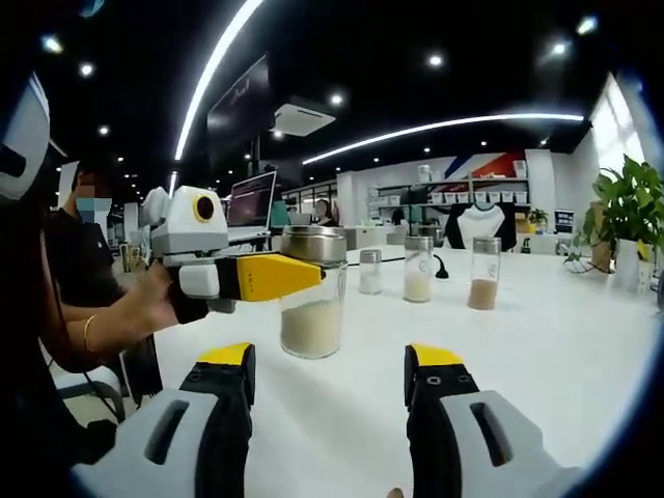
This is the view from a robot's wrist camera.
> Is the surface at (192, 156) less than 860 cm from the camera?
yes
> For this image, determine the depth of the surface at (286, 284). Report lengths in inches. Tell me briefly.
The surface at (286, 284) is at a depth of 4.6 in.
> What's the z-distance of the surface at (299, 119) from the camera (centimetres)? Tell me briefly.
The estimated depth of the surface at (299, 119) from the camera is 291.5 cm.
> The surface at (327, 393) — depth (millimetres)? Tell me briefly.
From the lens, the surface at (327, 393) is about 172 mm away.
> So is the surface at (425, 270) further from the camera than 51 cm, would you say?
no
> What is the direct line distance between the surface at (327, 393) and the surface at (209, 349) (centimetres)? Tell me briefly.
From the surface at (327, 393) to the surface at (209, 349) it is 17.0 cm.
